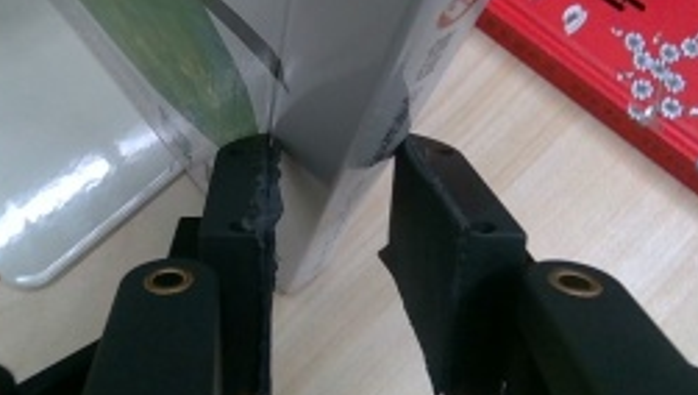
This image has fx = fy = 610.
farther from lens, point <682, 184> or point <371, 109>: point <682, 184>
point <95, 223> vs point <165, 276> depth delta (inches): 3.7
point <657, 148> or point <232, 293> farther away: point <657, 148>
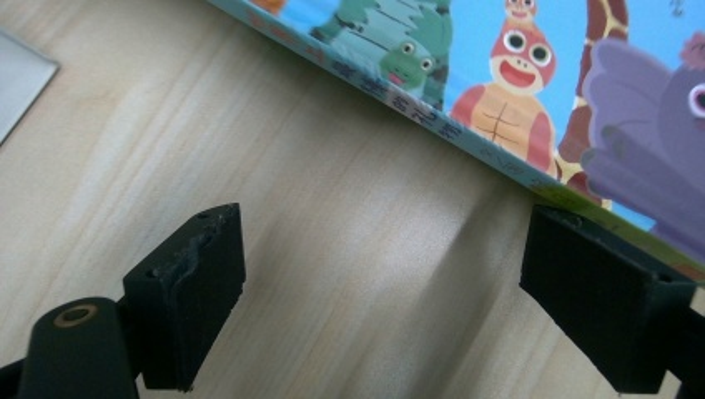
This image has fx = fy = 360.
farther from lens, point <576, 231> or point <122, 265>: point <122, 265>
point <170, 128> vs point <431, 93> depth delta (inches): 1.1
point <522, 318> or point <536, 44> farther away: point <522, 318>
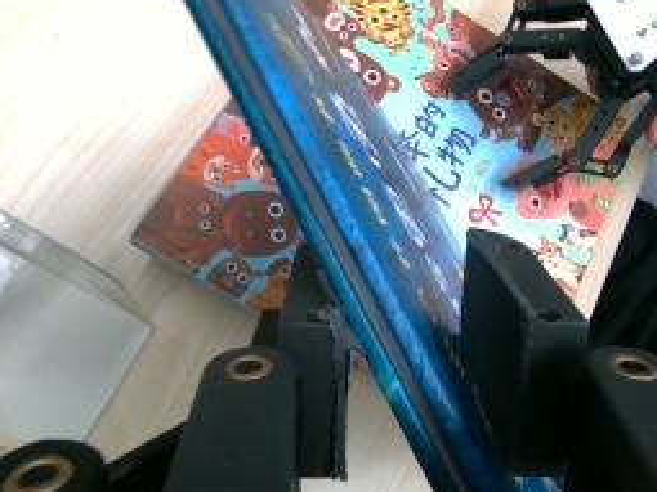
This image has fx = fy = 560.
farther from lens, point <158, 199> or point <457, 37>: point <457, 37>
point <606, 168> vs point <591, 372> depth delta (inches): 10.3
